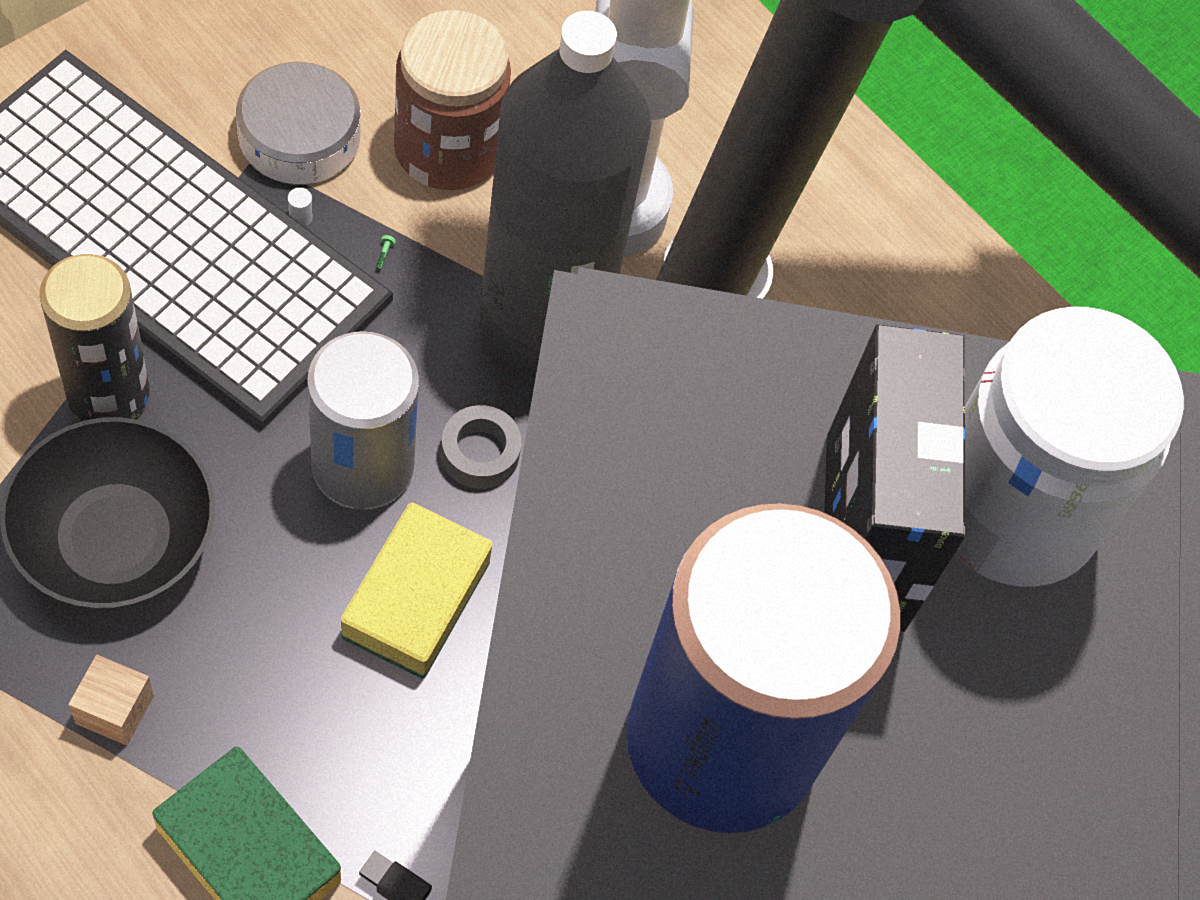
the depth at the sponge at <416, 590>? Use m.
1.3 m
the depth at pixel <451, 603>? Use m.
1.3 m
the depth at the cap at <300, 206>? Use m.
1.4 m
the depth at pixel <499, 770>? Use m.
0.7 m
